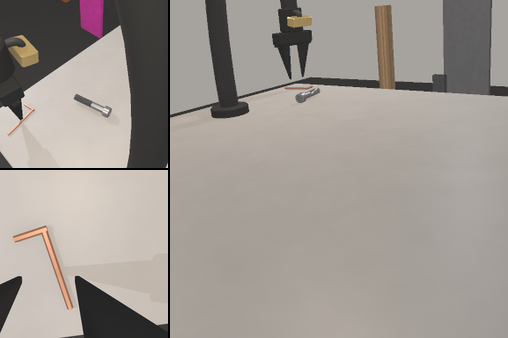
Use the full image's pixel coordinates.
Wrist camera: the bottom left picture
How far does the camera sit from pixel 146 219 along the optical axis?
0.593 feet

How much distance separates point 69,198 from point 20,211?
0.045 meters

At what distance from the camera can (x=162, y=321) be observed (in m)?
0.206

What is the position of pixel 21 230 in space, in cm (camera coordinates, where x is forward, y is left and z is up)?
(16.7, 5.6, 2.1)

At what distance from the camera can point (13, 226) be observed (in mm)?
165

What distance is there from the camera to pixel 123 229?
0.590ft

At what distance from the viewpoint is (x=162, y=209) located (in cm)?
18.1

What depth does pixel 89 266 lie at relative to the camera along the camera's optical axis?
18.3 cm

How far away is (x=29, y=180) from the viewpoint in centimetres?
15.9

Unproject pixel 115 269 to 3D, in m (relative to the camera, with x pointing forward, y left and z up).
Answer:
(0.187, -0.029, -0.014)

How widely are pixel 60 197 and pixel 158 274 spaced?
11.7cm

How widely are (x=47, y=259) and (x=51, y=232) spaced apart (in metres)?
0.025

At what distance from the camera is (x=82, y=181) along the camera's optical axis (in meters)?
0.165
